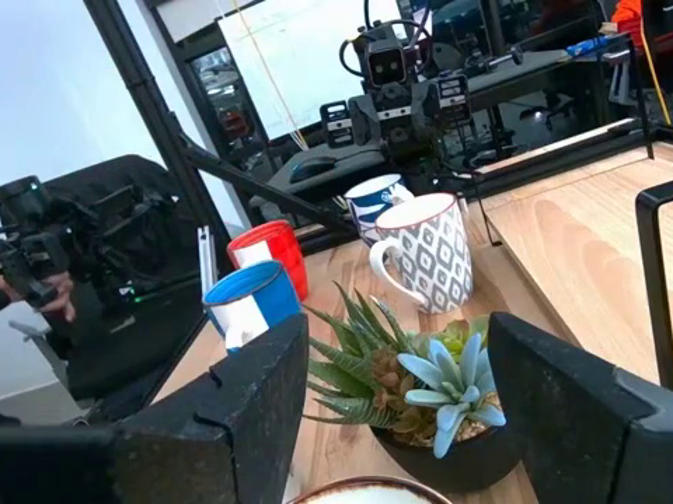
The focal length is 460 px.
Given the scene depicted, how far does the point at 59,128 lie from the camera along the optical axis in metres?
2.536

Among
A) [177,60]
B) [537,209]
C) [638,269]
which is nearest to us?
[638,269]

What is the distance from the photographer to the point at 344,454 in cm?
33.8

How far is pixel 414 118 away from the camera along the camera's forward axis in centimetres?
54.4

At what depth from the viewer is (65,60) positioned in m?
2.466

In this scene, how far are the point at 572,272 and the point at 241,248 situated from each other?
38.5 cm

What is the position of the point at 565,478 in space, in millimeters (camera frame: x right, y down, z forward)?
(38, 37, 72)

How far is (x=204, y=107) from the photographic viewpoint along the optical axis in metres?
3.565

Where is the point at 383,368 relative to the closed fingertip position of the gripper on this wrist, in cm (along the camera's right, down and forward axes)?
(0.9, 4.4, 13.6)

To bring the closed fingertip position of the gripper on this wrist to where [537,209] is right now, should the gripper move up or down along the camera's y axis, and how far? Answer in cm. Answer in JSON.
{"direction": "up", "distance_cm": 6.7}

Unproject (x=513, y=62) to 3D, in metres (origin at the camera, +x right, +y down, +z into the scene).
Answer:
(0.407, -0.435, 1.020)

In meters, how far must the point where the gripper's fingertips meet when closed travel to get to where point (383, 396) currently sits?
0.147

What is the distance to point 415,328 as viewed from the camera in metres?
0.460

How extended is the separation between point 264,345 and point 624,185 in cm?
50.8

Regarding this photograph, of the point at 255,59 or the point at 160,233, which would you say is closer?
the point at 160,233

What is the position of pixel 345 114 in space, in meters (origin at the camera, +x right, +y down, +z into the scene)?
(0.012, -0.175, 0.578)

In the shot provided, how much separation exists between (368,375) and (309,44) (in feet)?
11.139

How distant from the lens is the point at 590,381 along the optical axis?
0.069 meters

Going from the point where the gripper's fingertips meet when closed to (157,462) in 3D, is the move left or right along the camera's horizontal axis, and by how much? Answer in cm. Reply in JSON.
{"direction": "left", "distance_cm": 3.3}

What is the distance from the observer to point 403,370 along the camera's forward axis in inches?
9.55

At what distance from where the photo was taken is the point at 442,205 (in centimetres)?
45.4

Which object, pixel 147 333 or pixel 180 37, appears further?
pixel 180 37

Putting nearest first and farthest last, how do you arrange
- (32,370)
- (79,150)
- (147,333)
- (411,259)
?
1. (411,259)
2. (147,333)
3. (79,150)
4. (32,370)

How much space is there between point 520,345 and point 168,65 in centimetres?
385.9

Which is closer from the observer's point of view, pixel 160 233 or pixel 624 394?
pixel 624 394

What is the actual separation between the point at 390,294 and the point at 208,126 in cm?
341.0

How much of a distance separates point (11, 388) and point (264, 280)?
349.4 centimetres
